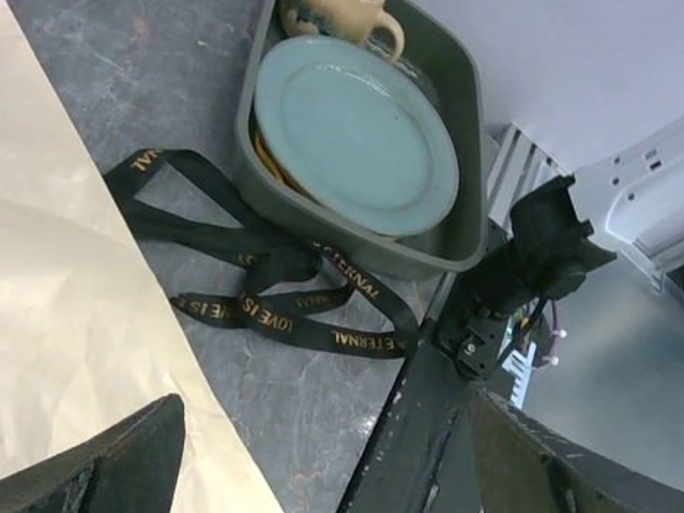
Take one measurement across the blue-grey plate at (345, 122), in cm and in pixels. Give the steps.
True span ≈ 21.7 cm
Edges: (271, 49), (441, 219)
Span in pixels = √((441 - 271)² + (219 - 49)²) = 240 px
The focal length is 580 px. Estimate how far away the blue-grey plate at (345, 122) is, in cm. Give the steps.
Depth = focal length · true span / span in pixels = 580 · 21.7 / 240 = 52.4 cm
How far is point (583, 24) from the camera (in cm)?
66.3
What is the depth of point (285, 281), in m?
0.482
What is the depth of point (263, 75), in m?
0.494
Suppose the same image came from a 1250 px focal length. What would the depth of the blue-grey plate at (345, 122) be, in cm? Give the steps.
Depth = focal length · true span / span in pixels = 1250 · 21.7 / 240 = 113.0 cm
